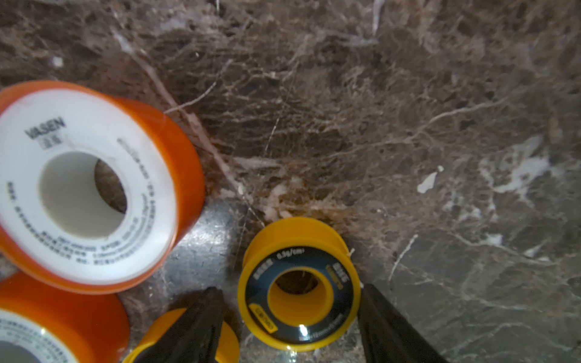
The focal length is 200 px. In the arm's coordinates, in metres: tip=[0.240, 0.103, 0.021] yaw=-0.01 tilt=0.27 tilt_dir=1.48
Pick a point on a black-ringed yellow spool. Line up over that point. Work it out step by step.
Black-ringed yellow spool: pixel (297, 323)
Spot straight below the gripper: (290, 278)
Offset right in the picture ≈ 0.003 m
Offset up in the picture ≈ -0.011 m
Picture right, in the arm's axes = (cos(yaw), sin(yaw)) = (cos(-0.01), sin(-0.01)) = (1.000, -0.010)
Picture up, in the arm's axes = (-sin(yaw), cos(yaw)) = (0.010, 1.000)
Move = offset right · picture right + offset up · picture up = 0.003 · (1.000, -0.010) + (-0.011) · (0.010, 1.000) = (0.003, -0.011) m
New position = tip + move = (0.240, 0.103) + (0.003, -0.011) = (0.243, 0.092) m
Length of the move = √(0.003² + (-0.011)²) = 0.011 m
Lined up before the move (within 0.02 m)? 0.011 < 0.02, so yes
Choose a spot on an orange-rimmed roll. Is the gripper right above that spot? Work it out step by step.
Orange-rimmed roll: pixel (87, 248)
Spot straight below the gripper: (290, 278)
Offset right in the picture ≈ -0.078 m
Offset up in the picture ≈ 0.028 m
Picture right, in the arm's axes = (cos(yaw), sin(yaw)) = (cos(-0.01), sin(-0.01)) = (1.000, -0.010)
Picture up, in the arm's axes = (-sin(yaw), cos(yaw)) = (0.010, 1.000)
Move = offset right · picture right + offset up · picture up = -0.078 · (1.000, -0.010) + 0.028 · (0.010, 1.000) = (-0.078, 0.029) m
New position = tip + move = (0.240, 0.103) + (-0.078, 0.029) = (0.162, 0.132) m
Length of the move = √((-0.078)² + 0.029²) = 0.083 m
Lined up (within 0.02 m)? 0.083 ≥ 0.02, so no
